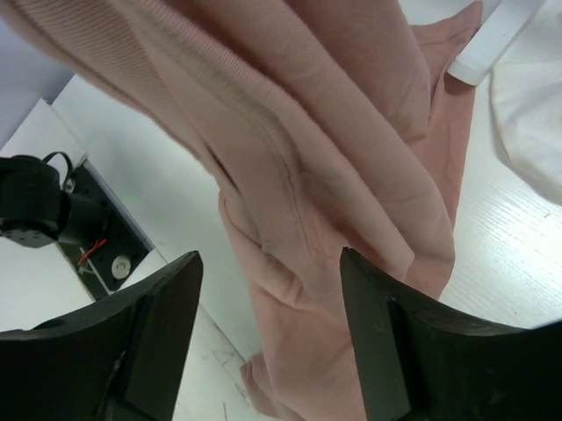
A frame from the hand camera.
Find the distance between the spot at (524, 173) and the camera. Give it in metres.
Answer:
Roughly 0.299m.
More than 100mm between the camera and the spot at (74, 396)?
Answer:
No.
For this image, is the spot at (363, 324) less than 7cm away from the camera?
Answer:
No.
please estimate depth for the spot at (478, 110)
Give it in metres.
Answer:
Roughly 0.325m.
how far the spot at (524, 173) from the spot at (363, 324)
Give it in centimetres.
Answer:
Roughly 27.2cm.
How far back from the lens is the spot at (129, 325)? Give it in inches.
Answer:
Roughly 3.2in.
